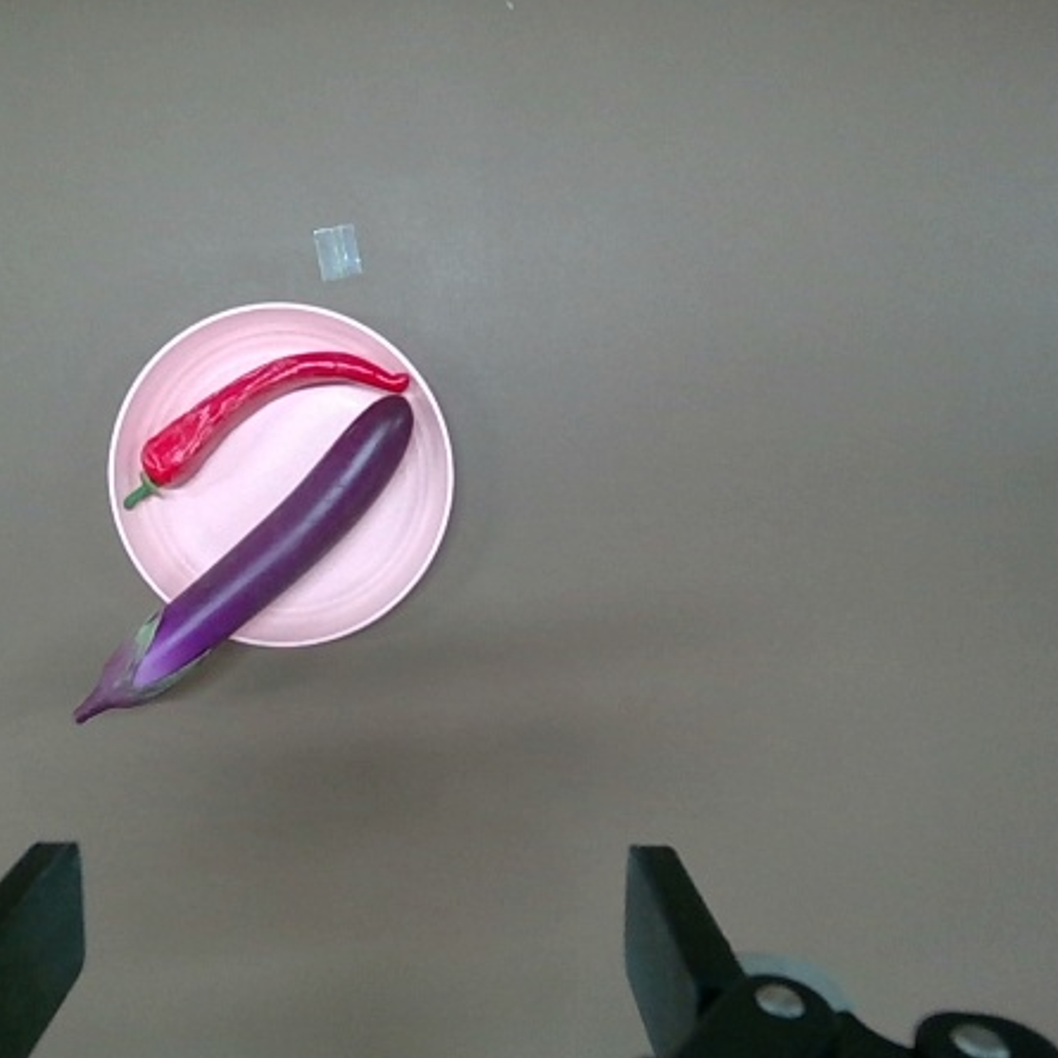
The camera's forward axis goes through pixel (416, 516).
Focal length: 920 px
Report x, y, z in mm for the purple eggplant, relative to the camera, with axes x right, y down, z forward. -50, -6, 517
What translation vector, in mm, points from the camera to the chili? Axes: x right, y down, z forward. -138, -37, 528
